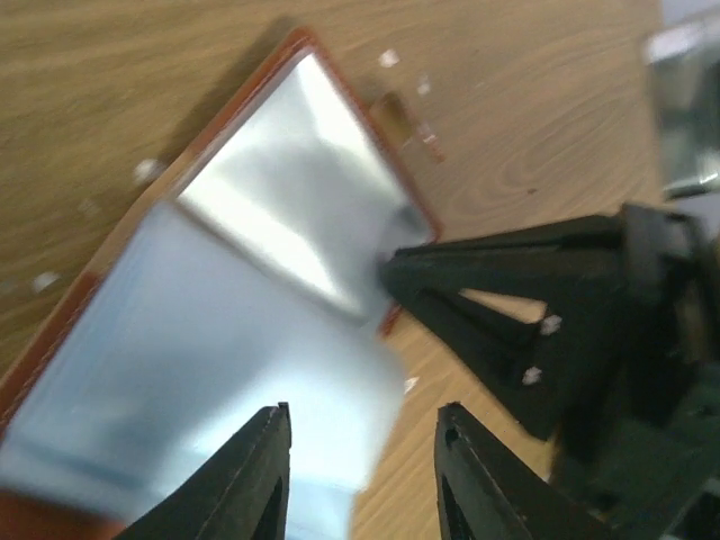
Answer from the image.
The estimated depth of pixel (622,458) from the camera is 10.8 centimetres.
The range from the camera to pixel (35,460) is 10.1 centimetres.
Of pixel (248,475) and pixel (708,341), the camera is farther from pixel (708,341).
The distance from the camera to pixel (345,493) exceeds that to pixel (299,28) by 2.7 centimetres.
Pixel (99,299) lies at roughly 11.0 centimetres from the camera.
